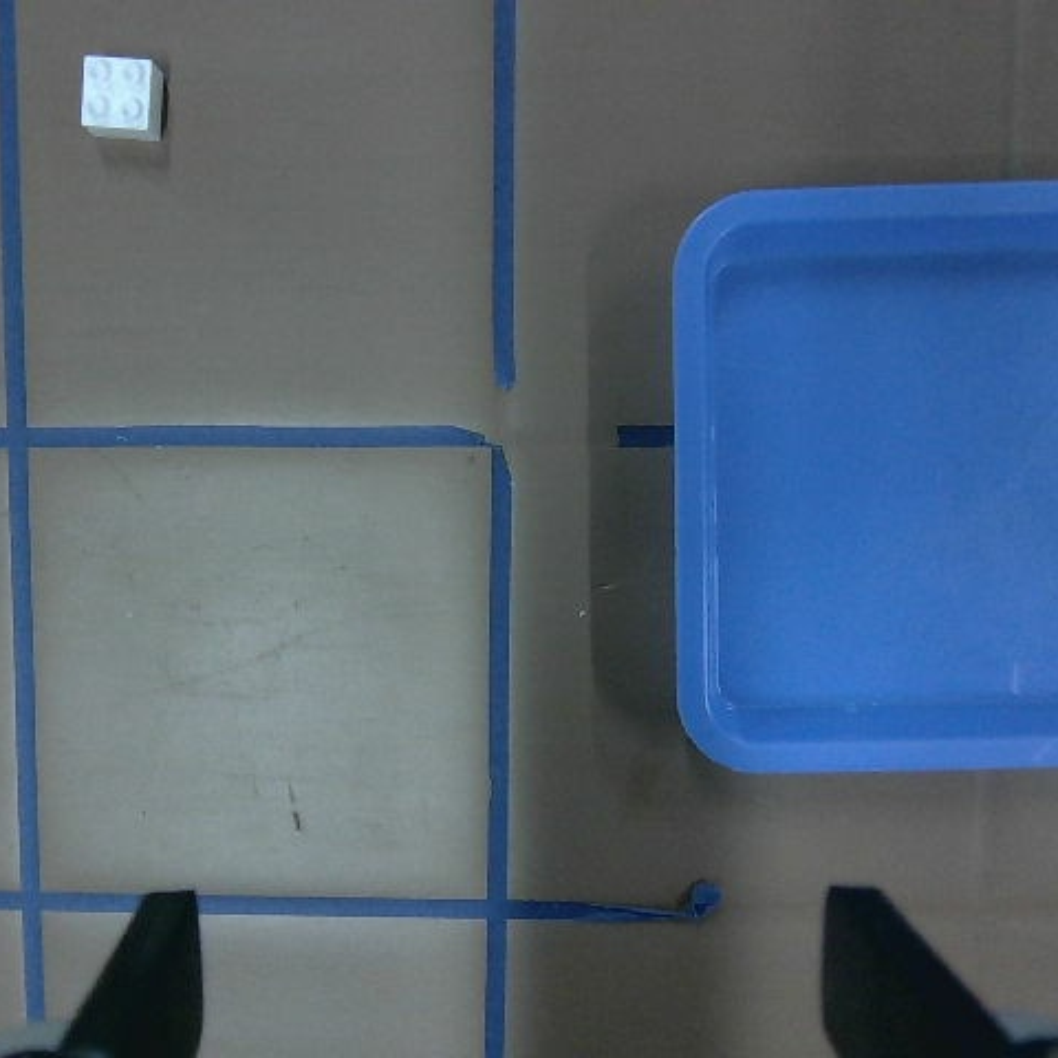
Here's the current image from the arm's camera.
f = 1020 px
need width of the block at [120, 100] It's about 3.6 centimeters across.
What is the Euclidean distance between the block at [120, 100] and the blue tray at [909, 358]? 39.0 centimeters
